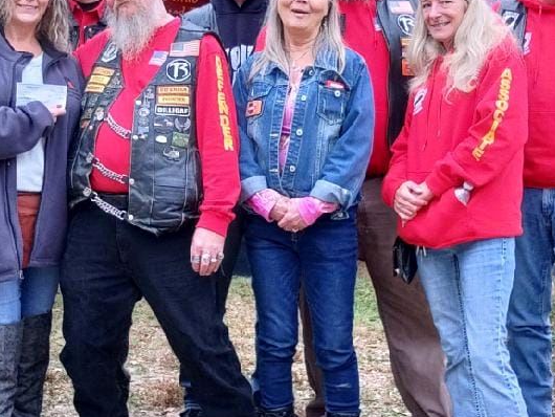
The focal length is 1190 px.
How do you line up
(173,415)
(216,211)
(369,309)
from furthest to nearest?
(369,309)
(173,415)
(216,211)

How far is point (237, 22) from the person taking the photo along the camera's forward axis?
4319 millimetres

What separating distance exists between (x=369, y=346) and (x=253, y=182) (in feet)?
7.89

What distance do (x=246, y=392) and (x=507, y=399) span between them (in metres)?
0.85

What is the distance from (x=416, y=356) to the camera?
4.26 m

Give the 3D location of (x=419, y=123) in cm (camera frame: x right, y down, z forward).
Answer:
(46, -28, 385)

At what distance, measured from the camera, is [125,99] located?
152 inches

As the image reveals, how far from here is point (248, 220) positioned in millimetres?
3977

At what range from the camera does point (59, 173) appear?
3.92m

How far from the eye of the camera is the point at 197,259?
3.78 meters

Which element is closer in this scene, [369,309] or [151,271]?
[151,271]

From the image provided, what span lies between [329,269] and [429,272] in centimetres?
32

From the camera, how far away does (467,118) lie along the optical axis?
372cm

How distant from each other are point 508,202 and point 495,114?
0.92ft

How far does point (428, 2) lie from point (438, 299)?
95cm

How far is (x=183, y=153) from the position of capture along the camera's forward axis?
12.5 ft

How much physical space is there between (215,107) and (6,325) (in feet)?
3.29

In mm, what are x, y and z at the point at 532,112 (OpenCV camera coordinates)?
(858, -324, 4042)

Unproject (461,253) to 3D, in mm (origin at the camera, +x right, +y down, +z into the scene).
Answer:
(573, 137, 3770)

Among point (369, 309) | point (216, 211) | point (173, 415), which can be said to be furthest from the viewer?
point (369, 309)

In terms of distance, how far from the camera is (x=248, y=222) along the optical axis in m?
3.98

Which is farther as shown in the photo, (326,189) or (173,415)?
(173,415)

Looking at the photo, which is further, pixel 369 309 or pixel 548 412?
pixel 369 309
